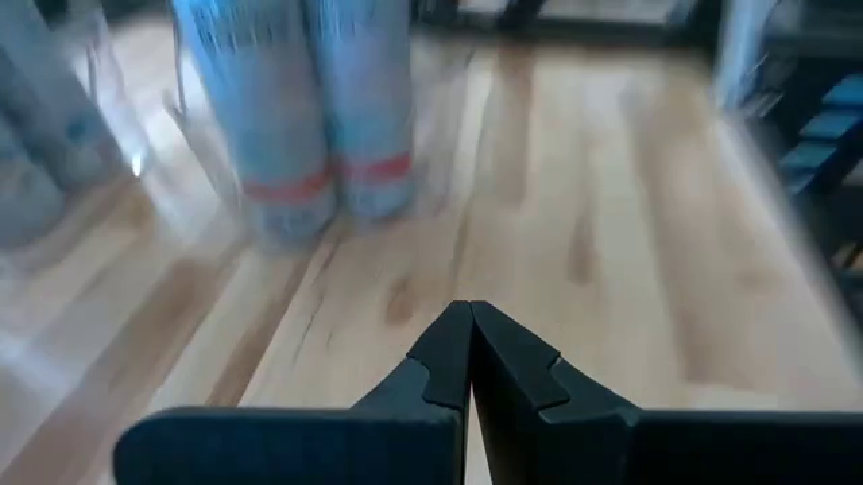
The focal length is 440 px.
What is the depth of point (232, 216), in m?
0.312
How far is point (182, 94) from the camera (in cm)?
43.9
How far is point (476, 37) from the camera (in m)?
0.530
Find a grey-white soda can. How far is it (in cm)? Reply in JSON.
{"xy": [244, 34], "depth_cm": 20.0}
